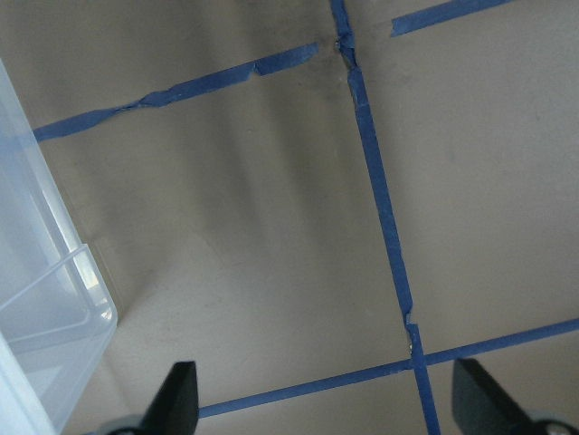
**Question:** Where along the depth axis is point (x=514, y=412), counting from the camera?
**Answer:** 110 millimetres

**Question:** What's the straight distance from point (x=500, y=279) over to point (x=302, y=79)?
**Answer:** 202 millimetres

**Question:** does point (x=327, y=344) sit further than 700 millimetres away from the lens
**Answer:** no

**Question:** Distance, point (x=147, y=80) to point (x=161, y=210)?
**Answer:** 86 millimetres

**Question:** How far would I have to move to get from point (x=327, y=344) to point (x=430, y=215) in a straight line?
**Answer:** 125 millimetres

**Question:** In this picture, how far from the camera is point (x=430, y=215)?
**Answer:** 291 millimetres

**Question:** Checking: how far is point (x=500, y=279) from my camera right now?
**Answer:** 306 millimetres

